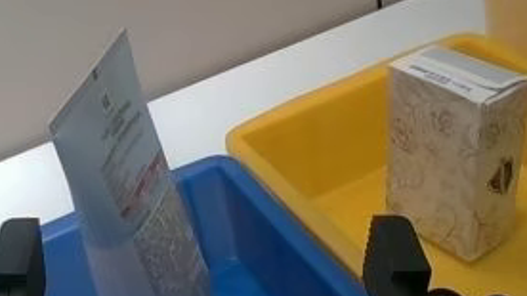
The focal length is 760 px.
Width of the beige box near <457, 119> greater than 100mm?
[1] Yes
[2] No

[2]

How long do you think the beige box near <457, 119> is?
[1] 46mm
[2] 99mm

[2]

